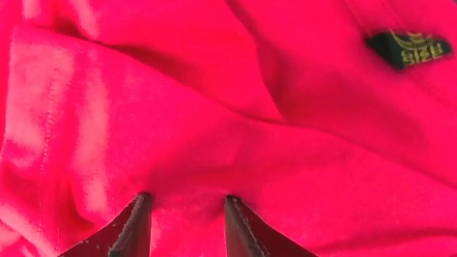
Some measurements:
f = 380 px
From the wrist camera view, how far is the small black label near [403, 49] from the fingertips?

The straight-line distance between the gripper tips and the small black label near [403, 49] is 91 millimeters.

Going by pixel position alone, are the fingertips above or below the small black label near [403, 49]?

In the camera image, the fingertips are below the small black label near [403, 49].

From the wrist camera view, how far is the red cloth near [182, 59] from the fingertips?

The straight-line distance between the gripper tips and the red cloth near [182, 59] is 55 millimeters.

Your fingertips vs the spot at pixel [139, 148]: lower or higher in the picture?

The fingertips are lower in the picture.

